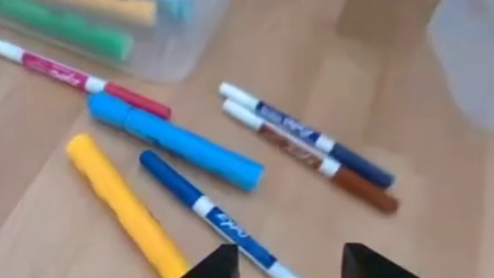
Operator: Lateral shift needed to align the end effector with the blue marker located at 189,195? Give it in cm.
Robot: left by 3.9 cm
Operator: 20 cm forward along the gripper axis — would that still leave it short of the blue marker located at 189,195? (yes/no)
Robot: no
Operator: how much do we translate the arm in the plane at right angles to the fingers to target the yellow marker located at 132,9
Give it in cm.
Robot: left by 7.2 cm / up by 6.1 cm
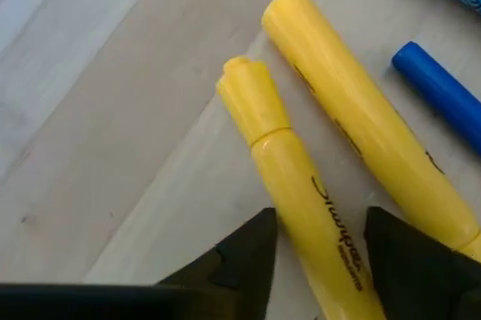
Operator: Lateral shift needed to align the end effector with the yellow marker located at 337,275? Give it in cm.
Robot: right by 0.6 cm
